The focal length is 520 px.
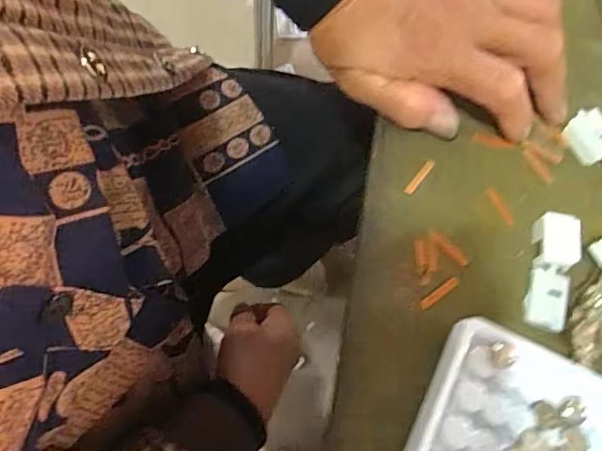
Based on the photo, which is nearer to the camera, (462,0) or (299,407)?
(462,0)

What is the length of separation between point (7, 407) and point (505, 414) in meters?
0.20

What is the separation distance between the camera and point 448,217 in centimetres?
26.0

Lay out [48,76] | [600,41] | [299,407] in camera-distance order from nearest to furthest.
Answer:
[48,76], [600,41], [299,407]

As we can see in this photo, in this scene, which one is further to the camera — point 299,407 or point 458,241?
point 299,407

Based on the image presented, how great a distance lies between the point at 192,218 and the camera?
0.37m

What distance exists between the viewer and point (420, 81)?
26.2 centimetres

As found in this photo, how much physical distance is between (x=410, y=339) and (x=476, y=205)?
7.7 centimetres

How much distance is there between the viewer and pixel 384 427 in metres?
0.23

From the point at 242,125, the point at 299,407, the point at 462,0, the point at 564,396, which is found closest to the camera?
the point at 564,396

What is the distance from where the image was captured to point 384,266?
0.830 feet

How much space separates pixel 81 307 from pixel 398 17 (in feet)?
0.66

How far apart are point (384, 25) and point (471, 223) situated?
0.11 m

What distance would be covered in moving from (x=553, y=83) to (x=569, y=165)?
0.05 m

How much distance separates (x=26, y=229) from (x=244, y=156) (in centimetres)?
24.7

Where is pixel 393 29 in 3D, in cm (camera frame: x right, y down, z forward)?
(4.6, -9.7, 25.6)

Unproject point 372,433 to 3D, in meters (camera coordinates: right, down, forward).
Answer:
(0.033, 0.095, 0.234)

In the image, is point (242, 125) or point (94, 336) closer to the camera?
point (94, 336)

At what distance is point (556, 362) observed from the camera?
221 mm

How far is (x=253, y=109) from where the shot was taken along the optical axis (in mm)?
424

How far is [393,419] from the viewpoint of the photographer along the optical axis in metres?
0.23

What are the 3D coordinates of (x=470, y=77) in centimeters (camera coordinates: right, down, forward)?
(8.1, -7.1, 24.5)

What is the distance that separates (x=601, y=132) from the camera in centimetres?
27.3
